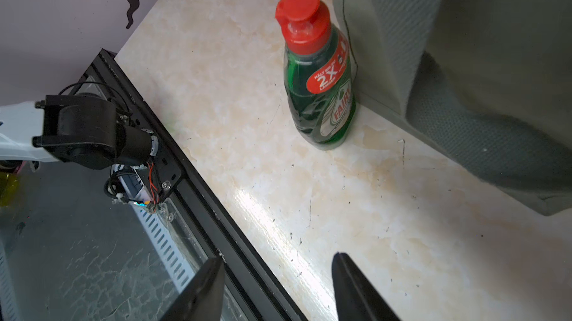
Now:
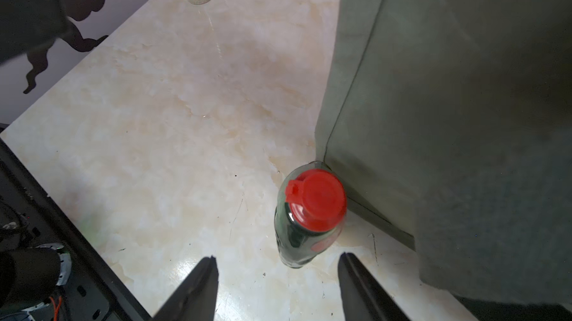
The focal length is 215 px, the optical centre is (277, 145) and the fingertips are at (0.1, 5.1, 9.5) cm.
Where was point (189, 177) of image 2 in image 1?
[237, 86]
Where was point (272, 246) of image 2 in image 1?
[301, 144]
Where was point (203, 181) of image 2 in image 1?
[248, 89]
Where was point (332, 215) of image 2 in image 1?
[308, 15]
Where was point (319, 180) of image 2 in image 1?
out of view
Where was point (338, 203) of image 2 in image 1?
[313, 5]
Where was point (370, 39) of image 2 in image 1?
out of view
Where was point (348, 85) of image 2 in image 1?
out of view
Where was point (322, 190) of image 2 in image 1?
out of view
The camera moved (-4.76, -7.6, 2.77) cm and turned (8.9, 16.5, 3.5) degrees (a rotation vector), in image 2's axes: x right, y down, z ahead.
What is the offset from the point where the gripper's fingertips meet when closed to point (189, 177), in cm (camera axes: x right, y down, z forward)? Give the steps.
Match in image 1: (237, 86)
Lens distortion: small, but non-square pixels can throw off triangulation
Estimated depth ≈ 32.1 cm
Right of the camera ≈ -13.1 cm
Down from the camera ≈ 4.4 cm
Offset = (right, down, depth) - fingertips = (-13.1, 4.4, 32.1) - (0.1, 5.1, 9.5) = (-13.2, -0.7, 22.6) cm
Between the fingers? no
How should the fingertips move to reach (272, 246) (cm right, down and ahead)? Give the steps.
Match in image 1: (301, 144)
Lens distortion: small, but non-square pixels can throw off triangulation
Estimated depth ≈ 28.2 cm
Right of the camera ≈ -0.8 cm
Down from the camera ≈ 12.3 cm
Offset = (right, down, depth) - fingertips = (-0.8, 12.3, 28.2) - (0.1, 5.1, 9.5) = (-0.9, 7.2, 18.7) cm
Between the fingers? no
